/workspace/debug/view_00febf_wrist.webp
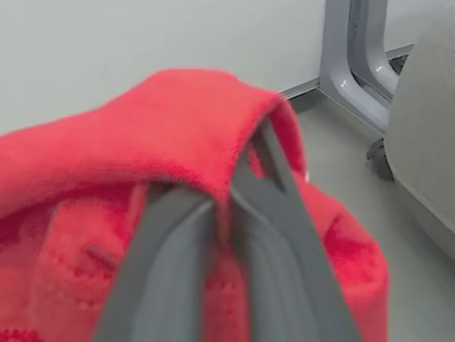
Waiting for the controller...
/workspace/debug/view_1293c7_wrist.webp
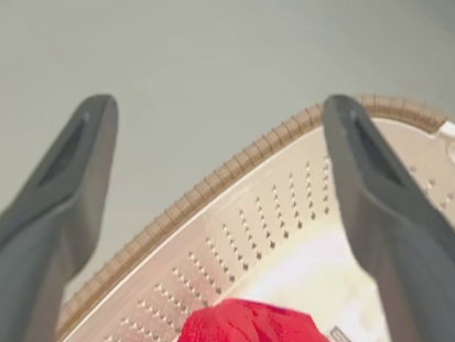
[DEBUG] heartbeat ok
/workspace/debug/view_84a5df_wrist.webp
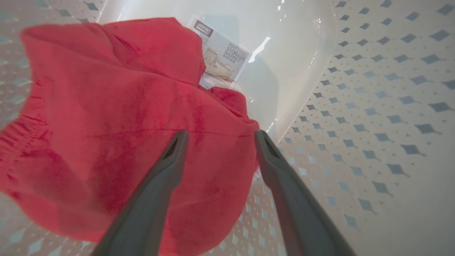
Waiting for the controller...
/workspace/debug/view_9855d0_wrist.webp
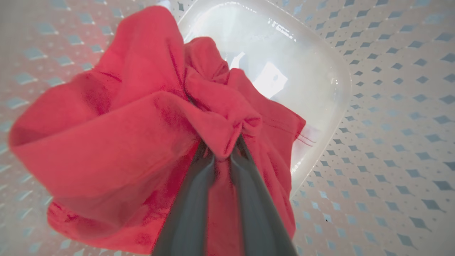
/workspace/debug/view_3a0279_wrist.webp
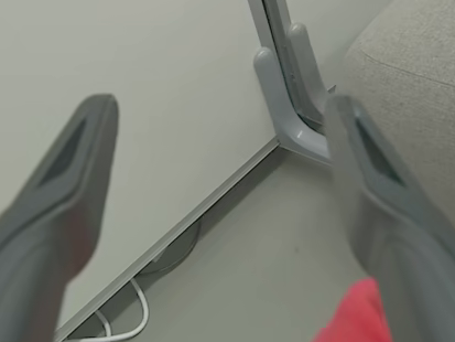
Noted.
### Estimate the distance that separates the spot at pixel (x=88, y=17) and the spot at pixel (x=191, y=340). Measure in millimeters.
455 mm

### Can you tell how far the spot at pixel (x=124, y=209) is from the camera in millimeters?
773 mm

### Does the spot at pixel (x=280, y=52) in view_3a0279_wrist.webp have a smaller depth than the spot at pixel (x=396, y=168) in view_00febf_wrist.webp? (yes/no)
No

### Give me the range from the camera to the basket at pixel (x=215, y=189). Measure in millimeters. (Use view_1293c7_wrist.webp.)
285 mm

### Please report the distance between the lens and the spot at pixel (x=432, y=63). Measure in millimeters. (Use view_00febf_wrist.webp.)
550 mm

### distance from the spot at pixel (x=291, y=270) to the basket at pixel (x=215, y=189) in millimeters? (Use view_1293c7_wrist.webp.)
150 mm

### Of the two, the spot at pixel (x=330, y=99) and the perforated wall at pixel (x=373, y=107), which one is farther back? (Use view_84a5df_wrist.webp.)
The spot at pixel (x=330, y=99)

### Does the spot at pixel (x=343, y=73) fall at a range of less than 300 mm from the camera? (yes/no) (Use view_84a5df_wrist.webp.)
Yes

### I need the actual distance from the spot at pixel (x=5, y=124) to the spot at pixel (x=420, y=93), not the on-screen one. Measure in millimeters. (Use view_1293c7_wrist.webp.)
374 mm

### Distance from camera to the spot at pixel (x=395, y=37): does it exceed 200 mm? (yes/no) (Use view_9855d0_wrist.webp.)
No

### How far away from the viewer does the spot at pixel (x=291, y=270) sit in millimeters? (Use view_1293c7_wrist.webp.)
411 mm

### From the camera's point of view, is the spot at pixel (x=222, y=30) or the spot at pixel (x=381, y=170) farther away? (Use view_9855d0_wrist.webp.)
The spot at pixel (x=222, y=30)

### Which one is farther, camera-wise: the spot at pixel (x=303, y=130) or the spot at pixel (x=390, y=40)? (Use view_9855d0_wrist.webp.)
The spot at pixel (x=303, y=130)

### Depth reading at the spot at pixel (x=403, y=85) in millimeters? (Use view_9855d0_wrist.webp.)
112 mm

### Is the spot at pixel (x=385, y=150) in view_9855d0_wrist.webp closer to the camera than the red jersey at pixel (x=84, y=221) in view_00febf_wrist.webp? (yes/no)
No

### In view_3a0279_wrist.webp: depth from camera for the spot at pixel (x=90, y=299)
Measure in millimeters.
778 mm

